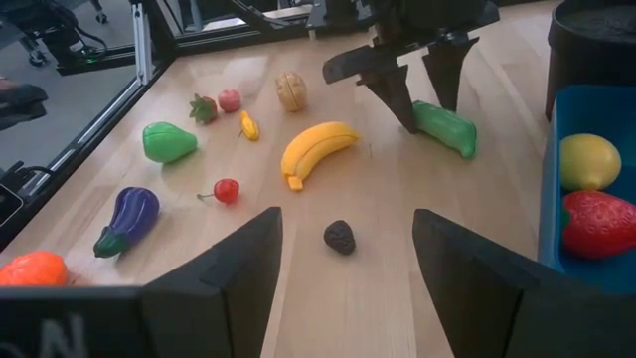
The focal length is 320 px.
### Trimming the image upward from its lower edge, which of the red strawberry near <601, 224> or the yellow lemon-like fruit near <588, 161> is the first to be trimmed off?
The red strawberry

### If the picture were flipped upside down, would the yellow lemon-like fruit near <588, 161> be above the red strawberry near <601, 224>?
No

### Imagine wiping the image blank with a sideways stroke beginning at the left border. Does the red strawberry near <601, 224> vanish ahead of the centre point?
No

